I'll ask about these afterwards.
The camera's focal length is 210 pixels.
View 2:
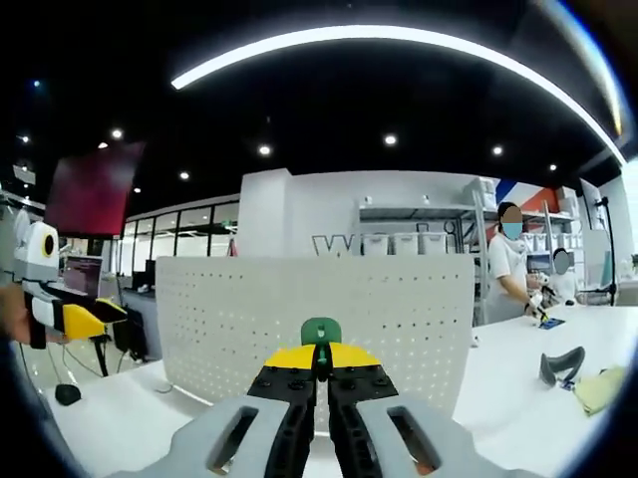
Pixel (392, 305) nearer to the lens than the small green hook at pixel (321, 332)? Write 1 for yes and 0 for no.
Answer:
0
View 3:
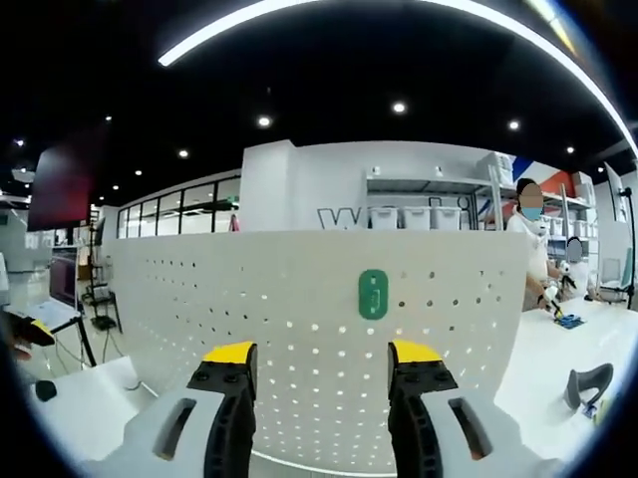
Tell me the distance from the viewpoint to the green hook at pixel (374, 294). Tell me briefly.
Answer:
Looks like 17.4 centimeters.
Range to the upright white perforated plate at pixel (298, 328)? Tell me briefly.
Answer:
Maybe 19.1 centimeters.
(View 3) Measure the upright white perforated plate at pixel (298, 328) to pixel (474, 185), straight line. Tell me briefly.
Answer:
approx 248.5 centimeters
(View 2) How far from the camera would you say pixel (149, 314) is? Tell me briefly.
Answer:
Roughly 165.1 centimeters.
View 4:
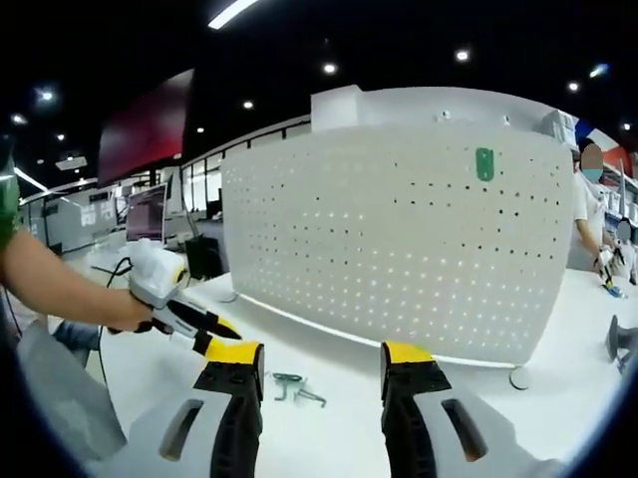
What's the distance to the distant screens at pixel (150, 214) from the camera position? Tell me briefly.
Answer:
63.0 centimeters, roughly.
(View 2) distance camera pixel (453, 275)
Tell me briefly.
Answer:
It's 30.5 centimeters away.
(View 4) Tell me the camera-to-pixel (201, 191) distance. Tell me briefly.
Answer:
Its depth is about 483.5 centimeters.
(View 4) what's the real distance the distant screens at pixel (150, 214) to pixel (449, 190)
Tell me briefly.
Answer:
Around 94.8 centimeters.
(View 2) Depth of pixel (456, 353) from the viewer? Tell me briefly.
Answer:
Pixel (456, 353) sits about 28.4 centimeters away.
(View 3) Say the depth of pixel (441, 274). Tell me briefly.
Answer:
16.1 centimeters or so.
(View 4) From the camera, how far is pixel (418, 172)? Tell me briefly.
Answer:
Roughly 25.0 centimeters from the viewpoint.
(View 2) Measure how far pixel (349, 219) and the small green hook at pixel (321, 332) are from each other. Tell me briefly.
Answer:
approx 276.5 centimeters
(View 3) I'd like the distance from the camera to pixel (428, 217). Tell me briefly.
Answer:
The camera is 186.1 centimeters from pixel (428, 217).
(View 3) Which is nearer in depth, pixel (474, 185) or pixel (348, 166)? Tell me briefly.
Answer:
Going with pixel (474, 185).
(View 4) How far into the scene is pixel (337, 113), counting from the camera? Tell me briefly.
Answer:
Maybe 238.7 centimeters.
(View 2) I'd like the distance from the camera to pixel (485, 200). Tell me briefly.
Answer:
201.6 centimeters from the camera.
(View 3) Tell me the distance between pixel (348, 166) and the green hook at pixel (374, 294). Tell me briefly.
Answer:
It comes to 269.9 centimeters.
